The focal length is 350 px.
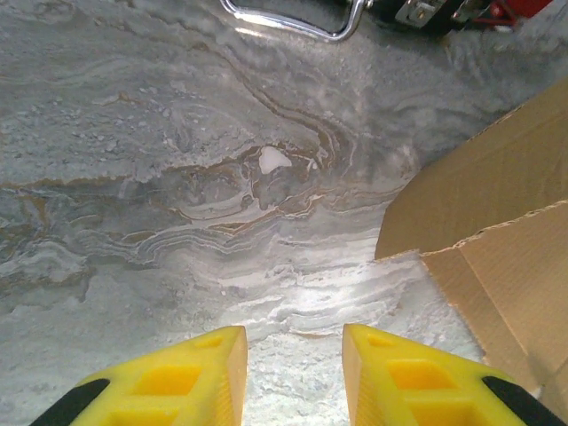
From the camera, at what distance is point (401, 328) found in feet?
0.745

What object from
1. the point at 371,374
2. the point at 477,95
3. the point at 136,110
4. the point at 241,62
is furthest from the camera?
the point at 477,95

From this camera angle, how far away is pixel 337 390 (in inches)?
8.12

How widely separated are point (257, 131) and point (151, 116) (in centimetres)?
6.6

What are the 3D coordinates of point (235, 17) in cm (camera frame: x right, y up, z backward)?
(-3.7, 13.9, -24.4)

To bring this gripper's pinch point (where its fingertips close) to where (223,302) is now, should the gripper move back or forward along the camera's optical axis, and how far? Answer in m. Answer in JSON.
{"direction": "forward", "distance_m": 0.106}

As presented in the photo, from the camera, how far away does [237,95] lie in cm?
23.1

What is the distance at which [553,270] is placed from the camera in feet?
0.894

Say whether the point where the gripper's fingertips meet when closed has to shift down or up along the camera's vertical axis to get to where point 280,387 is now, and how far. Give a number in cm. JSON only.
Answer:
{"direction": "down", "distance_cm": 6.4}

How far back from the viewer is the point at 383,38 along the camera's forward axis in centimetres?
28.0

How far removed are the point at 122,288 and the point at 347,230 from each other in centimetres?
13.9

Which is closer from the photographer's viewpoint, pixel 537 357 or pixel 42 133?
pixel 42 133

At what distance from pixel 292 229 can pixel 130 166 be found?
10.4cm

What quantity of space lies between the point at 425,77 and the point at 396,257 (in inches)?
6.05

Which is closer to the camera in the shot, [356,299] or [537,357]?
[356,299]

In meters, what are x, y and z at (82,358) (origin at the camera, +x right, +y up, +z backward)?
(-0.104, -0.073, -0.174)

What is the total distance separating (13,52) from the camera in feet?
0.647

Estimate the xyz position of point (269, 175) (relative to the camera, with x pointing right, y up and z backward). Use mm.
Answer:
(-12, 25, -225)

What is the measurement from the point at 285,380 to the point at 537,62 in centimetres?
36.4

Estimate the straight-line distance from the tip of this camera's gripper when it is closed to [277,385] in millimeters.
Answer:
122

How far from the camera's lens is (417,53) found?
0.943 ft

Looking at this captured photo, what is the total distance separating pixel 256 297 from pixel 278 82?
14.7cm

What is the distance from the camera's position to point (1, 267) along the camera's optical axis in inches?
6.80

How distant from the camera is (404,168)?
0.257 meters

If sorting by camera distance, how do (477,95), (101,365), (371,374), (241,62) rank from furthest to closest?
(477,95) > (241,62) > (101,365) > (371,374)

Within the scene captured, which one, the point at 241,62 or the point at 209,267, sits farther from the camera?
the point at 241,62

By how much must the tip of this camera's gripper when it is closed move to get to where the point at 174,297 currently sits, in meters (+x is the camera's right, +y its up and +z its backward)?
(-0.064, -0.012, -0.099)
